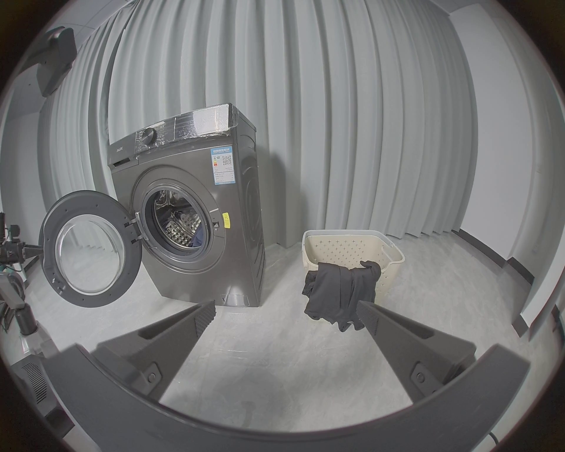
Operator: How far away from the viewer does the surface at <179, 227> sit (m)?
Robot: 0.818
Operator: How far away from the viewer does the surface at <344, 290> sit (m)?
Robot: 0.447
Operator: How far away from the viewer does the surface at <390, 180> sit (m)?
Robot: 0.993
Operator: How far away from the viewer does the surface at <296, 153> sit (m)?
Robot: 0.954
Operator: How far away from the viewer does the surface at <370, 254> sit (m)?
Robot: 0.696
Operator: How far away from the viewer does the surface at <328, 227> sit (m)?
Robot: 1.191
